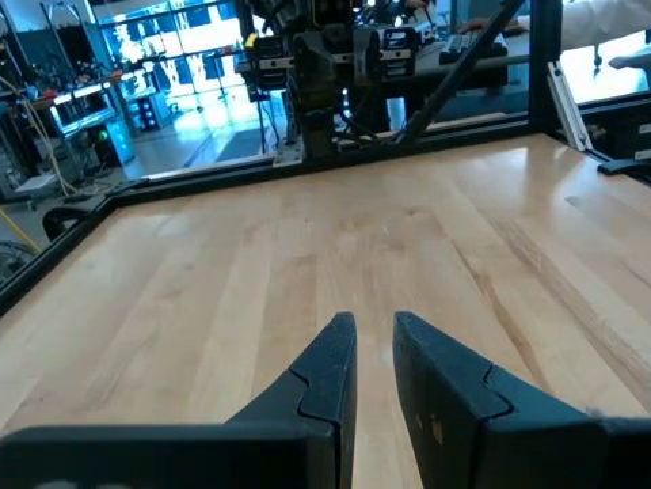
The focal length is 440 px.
Let me check the distance from point (362,461) to point (152,300). [centimeters] Tell me briefly.

Just about 29.3 centimeters.

Is point (490,57) less than 80 centimeters out from the lens?

No

So how far is point (338,402) from point (601,211)? [centimeters] Tell me briefly.

About 48.0 centimeters, straight-line.

Along the viewing direction, how far away is point (362,461)? [centimeters] Answer in a sentence.

It's roughly 24.3 centimeters from the lens.

Which of these is closer to the viewer: point (152,300) or point (338,402)? Answer in a sentence.

Point (338,402) is in front.

